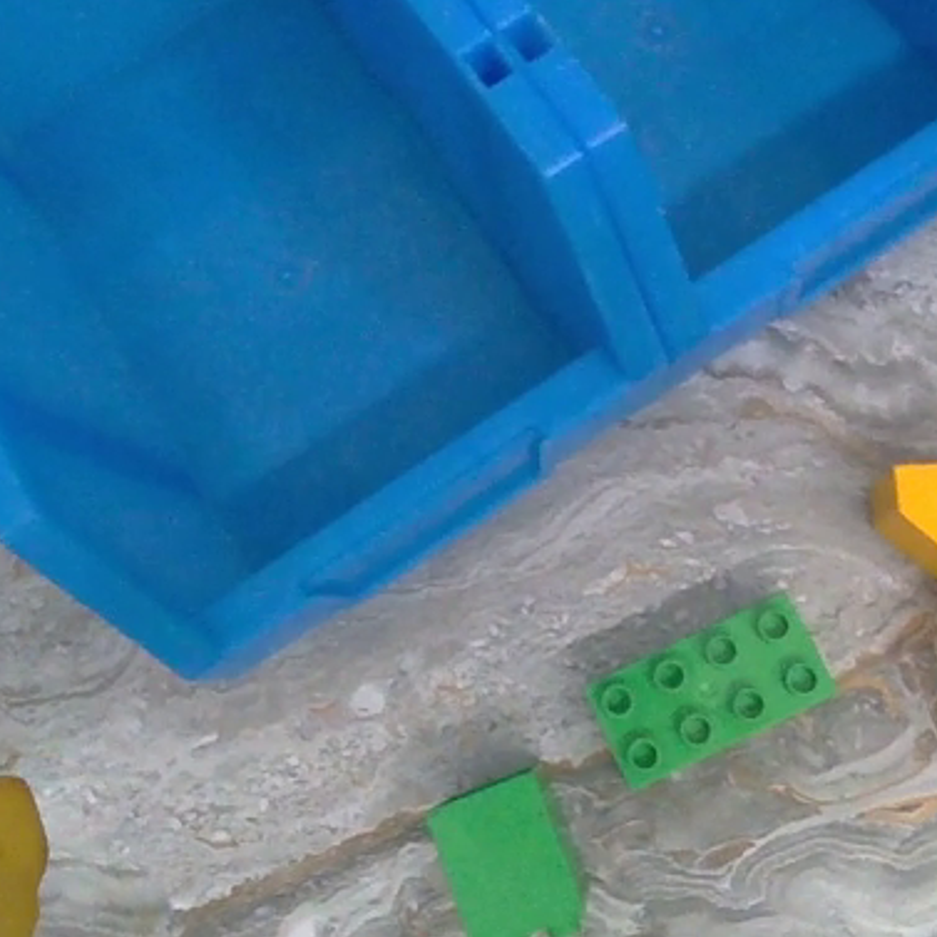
the dark green plastic lego brick at [749, 672] longest dimension = 6.3 cm
estimated 3D distance, the blue tray at [284, 197] to the dark green plastic lego brick at [749, 672] = 22.0 cm
object width the dark green plastic lego brick at [749, 672] = 3.1 cm
